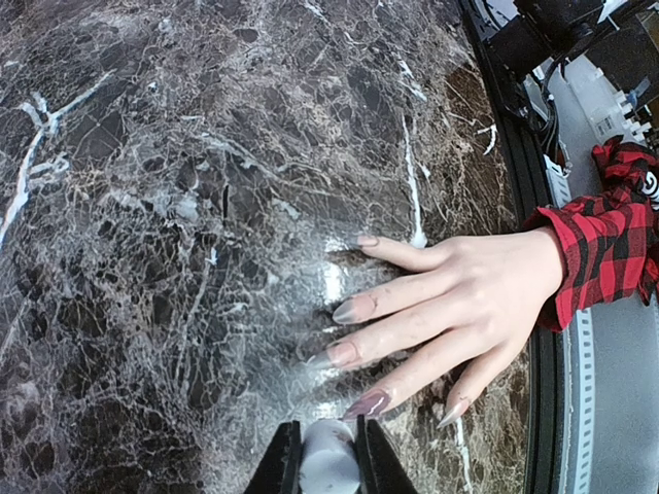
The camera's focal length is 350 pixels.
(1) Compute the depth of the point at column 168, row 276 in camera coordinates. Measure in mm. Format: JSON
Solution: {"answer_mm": 143}
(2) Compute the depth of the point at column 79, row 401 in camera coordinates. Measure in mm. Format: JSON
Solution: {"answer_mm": 111}
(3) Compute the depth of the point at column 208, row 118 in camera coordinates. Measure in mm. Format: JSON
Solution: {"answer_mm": 174}
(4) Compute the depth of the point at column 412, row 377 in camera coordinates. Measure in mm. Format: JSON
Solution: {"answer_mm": 146}
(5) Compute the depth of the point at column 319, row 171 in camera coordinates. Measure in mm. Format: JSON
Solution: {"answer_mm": 193}
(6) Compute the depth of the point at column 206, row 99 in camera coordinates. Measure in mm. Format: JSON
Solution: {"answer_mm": 177}
